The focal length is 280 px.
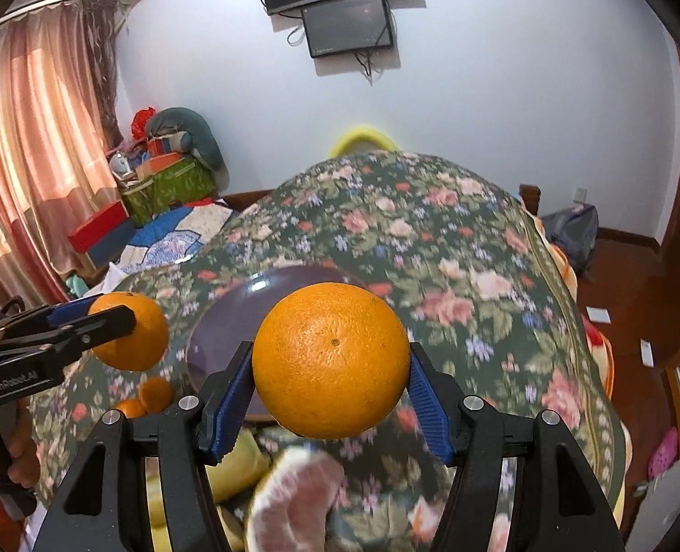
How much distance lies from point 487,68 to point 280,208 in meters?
1.19

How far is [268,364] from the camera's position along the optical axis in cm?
9.3

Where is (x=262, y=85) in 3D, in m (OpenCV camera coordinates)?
(-0.402, -1.028, 1.216)

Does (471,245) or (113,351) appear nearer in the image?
(113,351)

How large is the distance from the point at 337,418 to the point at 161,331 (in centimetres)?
14.4

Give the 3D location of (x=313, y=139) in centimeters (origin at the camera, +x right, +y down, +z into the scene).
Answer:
(-13.5, -73.1, 136.9)

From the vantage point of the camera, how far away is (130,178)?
50.89 inches

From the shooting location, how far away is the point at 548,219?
1043 millimetres

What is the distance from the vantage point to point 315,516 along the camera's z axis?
0.13 m

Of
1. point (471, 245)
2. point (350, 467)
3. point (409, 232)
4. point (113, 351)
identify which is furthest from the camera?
point (409, 232)

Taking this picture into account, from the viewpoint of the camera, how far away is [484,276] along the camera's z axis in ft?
1.02

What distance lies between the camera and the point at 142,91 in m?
1.30

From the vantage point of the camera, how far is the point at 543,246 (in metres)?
0.38

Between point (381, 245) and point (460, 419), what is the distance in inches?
12.97

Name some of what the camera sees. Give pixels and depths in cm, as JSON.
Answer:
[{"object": "plate", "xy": [232, 314], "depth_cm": 29.7}, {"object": "yellow-green fruit", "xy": [237, 459], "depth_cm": 14.1}]

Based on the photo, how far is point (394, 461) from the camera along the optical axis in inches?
6.30

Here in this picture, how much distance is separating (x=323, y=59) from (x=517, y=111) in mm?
974

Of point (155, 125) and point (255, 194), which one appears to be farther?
point (155, 125)
